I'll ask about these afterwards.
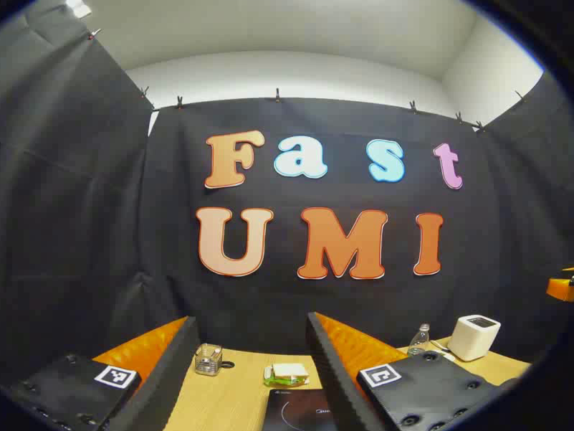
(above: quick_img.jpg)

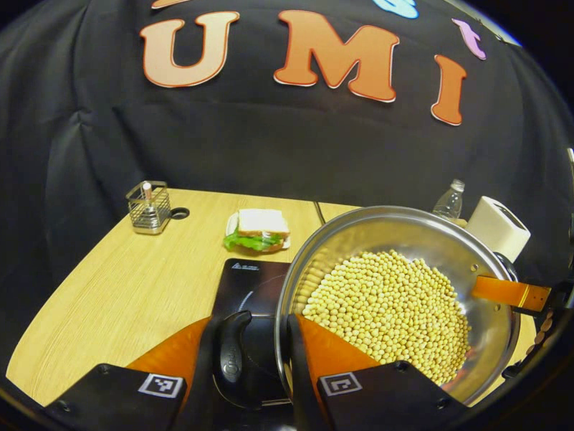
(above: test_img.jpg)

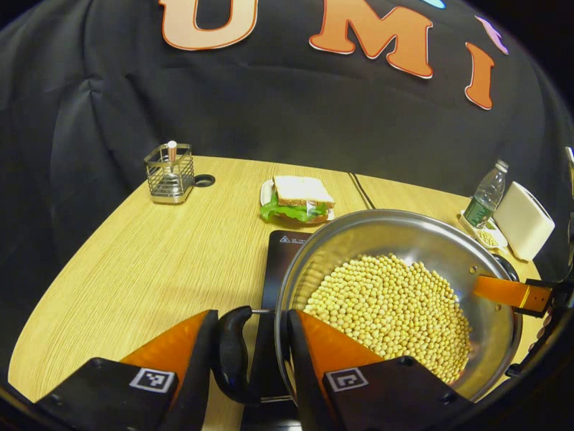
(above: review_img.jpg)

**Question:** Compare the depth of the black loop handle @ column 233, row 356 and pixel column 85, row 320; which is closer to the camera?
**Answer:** The black loop handle @ column 233, row 356

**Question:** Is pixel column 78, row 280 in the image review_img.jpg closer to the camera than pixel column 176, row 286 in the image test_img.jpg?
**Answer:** Yes

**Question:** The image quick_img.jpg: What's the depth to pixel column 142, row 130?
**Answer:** About 87.4cm

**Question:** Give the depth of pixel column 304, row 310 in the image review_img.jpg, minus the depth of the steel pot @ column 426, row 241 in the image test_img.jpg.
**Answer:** -7.2cm

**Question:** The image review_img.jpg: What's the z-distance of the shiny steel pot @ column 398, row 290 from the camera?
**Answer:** About 22.9cm

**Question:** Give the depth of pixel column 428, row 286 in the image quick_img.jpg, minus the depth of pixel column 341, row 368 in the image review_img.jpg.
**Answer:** 76.3cm

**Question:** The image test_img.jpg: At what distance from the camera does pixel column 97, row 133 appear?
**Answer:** About 51.1cm

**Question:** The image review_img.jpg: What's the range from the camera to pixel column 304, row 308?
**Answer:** About 19.4cm

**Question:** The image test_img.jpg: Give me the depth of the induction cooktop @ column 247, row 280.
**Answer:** About 33.5cm

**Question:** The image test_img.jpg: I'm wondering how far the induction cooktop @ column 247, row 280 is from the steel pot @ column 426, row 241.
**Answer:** About 26.7cm

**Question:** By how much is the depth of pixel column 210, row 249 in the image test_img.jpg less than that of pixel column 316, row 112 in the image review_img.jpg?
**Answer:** 11.3cm

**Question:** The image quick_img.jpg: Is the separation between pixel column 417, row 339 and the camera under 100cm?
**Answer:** Yes

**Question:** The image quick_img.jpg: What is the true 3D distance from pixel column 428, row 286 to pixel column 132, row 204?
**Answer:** About 133.8cm

